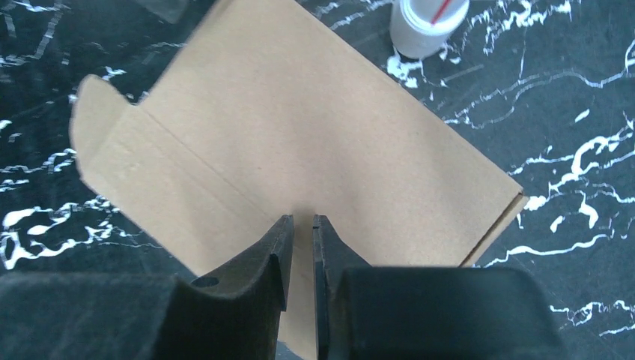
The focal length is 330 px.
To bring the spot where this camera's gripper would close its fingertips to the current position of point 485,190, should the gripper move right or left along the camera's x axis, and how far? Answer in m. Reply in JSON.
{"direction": "right", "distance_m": 0.088}

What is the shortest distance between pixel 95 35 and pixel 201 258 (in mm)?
180

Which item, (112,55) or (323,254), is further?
(112,55)

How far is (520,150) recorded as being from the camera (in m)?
0.20

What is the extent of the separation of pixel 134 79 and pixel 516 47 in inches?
9.95

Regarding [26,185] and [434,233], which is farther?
[26,185]

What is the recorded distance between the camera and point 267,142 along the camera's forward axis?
15.7cm

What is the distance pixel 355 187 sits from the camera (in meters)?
0.16

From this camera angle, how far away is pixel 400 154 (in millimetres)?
155

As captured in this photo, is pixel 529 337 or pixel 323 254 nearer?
pixel 529 337

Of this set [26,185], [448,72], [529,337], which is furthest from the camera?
[26,185]

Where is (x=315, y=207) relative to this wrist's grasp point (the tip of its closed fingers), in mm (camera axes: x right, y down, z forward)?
(7, -6, 7)

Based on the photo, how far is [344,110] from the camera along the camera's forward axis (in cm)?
15.6

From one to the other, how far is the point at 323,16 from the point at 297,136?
102 millimetres

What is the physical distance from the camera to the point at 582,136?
20.2 cm

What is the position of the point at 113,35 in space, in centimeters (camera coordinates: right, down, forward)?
(-14.2, -10.2, 22.2)

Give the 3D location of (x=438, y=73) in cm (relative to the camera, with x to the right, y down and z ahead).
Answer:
(7.7, -7.0, 20.6)

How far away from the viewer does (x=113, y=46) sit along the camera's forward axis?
0.730 ft

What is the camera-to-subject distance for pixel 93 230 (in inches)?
9.15

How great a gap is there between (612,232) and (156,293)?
26.7cm

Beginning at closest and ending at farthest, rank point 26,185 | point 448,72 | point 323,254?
1. point 323,254
2. point 448,72
3. point 26,185

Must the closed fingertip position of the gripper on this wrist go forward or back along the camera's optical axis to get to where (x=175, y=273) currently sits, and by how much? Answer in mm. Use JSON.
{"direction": "forward", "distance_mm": 81}

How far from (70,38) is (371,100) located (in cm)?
21.9

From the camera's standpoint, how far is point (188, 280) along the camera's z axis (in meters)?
0.23

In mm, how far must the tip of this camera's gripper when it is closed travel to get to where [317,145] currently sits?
37

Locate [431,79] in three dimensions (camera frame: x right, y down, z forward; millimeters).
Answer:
(73, -67, 207)

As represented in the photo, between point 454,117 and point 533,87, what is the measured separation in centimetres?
5.2
